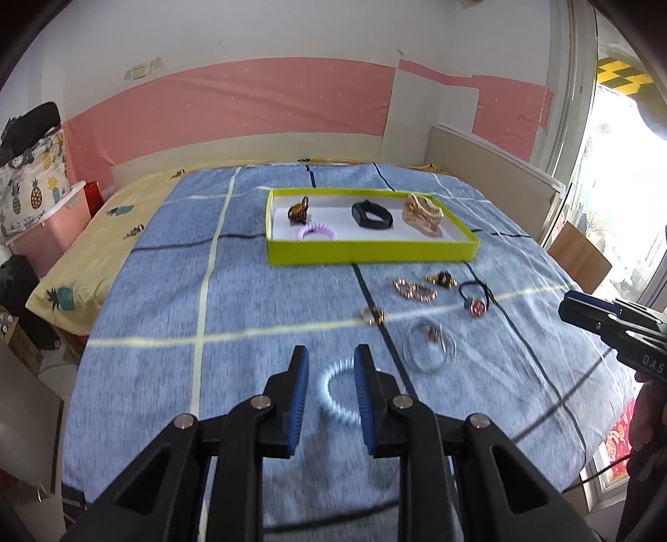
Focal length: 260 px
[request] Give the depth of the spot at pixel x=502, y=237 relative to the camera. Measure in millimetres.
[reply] The camera is 404 millimetres from the spot at pixel x=502, y=237.
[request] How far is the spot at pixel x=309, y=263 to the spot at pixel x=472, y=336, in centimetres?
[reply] About 18.8 centimetres, straight-line.
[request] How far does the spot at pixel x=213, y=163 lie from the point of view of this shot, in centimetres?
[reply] 124.0 centimetres, roughly.
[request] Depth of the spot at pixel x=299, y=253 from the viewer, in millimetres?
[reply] The spot at pixel x=299, y=253 sits about 266 millimetres away.
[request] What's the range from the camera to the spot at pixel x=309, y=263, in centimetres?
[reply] Roughly 27.6 centimetres.
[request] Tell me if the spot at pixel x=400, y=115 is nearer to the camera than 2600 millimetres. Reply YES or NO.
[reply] YES
